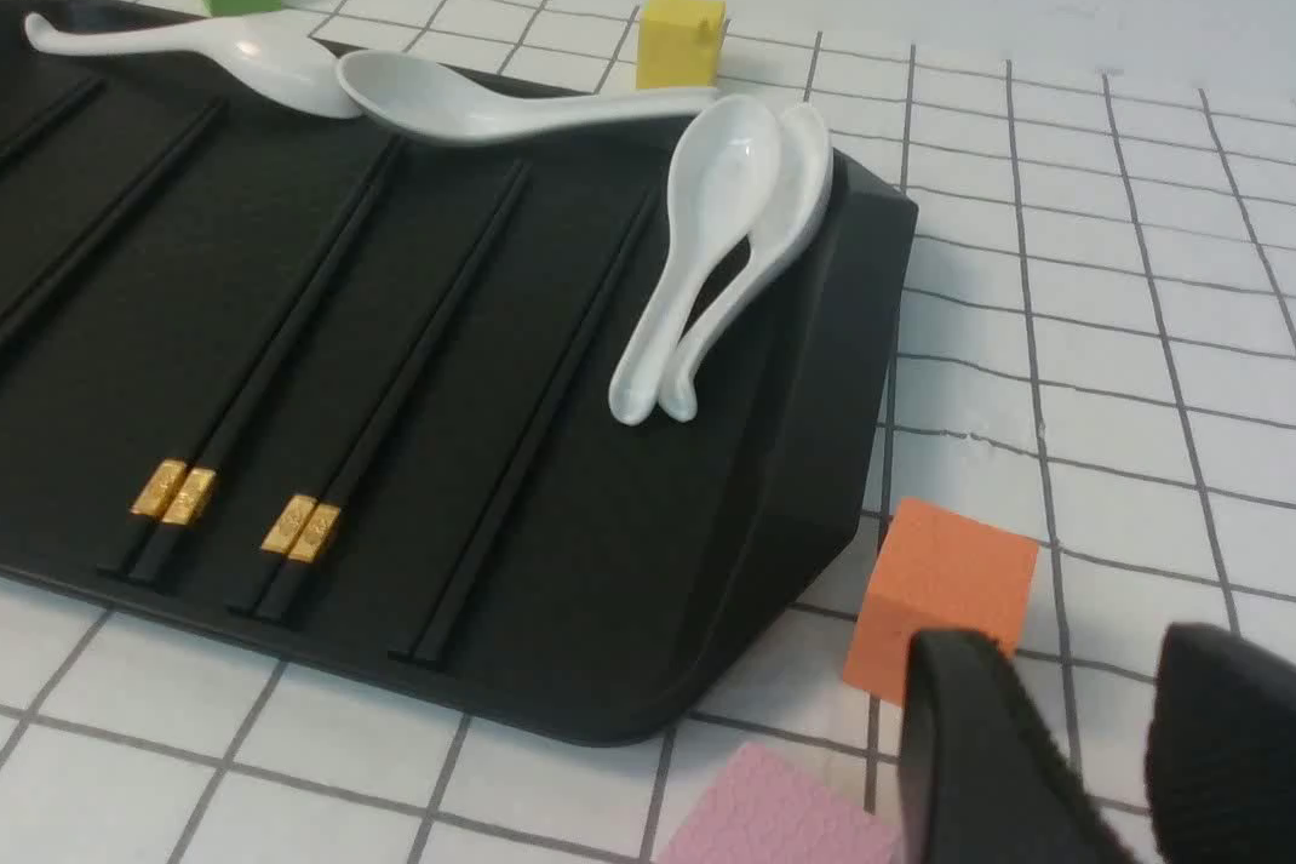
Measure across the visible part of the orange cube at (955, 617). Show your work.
True size: about 3.7 cm
Edge pixels: (867, 588), (1021, 639)
Size in the image = sqrt((1021 - 867)^2 + (639 - 588)^2) = 162 px
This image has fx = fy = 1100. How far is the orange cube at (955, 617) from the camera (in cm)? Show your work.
Depth = focal length * true size / size in the image = 1100 * 3.7 / 162 = 25.1 cm
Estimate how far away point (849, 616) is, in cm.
30.1
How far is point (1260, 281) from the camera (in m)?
0.444
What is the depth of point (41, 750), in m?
0.261
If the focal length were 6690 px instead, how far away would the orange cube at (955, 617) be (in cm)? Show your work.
Depth = focal length * true size / size in the image = 6690 * 3.7 / 162 = 152.8 cm
